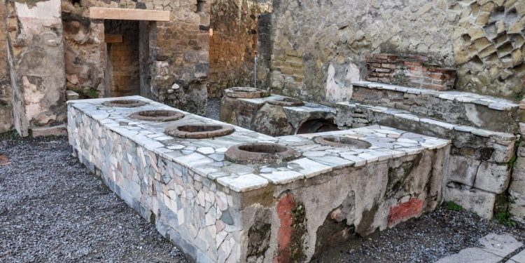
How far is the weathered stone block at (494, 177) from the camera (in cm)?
392.4
